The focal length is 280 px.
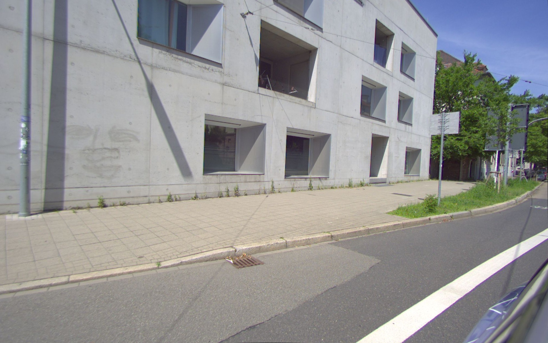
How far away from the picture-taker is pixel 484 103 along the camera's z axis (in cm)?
2680

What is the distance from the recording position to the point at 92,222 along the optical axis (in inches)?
233

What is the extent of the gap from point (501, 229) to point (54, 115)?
444 inches

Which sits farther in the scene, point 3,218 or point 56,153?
point 56,153

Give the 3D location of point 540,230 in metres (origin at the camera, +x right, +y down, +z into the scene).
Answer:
(6.89, 1.52, 7.23)

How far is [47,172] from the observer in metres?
6.53

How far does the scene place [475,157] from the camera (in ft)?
102

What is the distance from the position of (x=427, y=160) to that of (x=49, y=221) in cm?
2550

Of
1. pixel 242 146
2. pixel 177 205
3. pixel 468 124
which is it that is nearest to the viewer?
pixel 177 205

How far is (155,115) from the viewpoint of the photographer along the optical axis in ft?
26.8

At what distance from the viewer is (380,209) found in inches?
349

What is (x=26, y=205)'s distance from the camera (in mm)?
6006

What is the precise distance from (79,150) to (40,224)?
2036mm

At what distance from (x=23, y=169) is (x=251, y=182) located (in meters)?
6.59

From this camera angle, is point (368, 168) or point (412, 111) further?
point (412, 111)

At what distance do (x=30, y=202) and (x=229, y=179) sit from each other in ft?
17.9

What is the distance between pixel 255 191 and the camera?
10.9 meters

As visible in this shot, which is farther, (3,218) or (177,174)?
(177,174)

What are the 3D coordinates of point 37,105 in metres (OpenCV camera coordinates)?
(-5.20, -1.35, 6.32)

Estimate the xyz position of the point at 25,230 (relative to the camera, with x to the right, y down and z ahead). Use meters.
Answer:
(-4.50, 1.10, 5.20)

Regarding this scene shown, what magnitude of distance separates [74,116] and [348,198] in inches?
355

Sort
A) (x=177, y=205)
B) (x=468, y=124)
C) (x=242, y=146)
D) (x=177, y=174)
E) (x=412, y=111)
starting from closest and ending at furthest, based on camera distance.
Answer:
(x=177, y=205), (x=177, y=174), (x=242, y=146), (x=412, y=111), (x=468, y=124)

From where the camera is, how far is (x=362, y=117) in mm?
16217
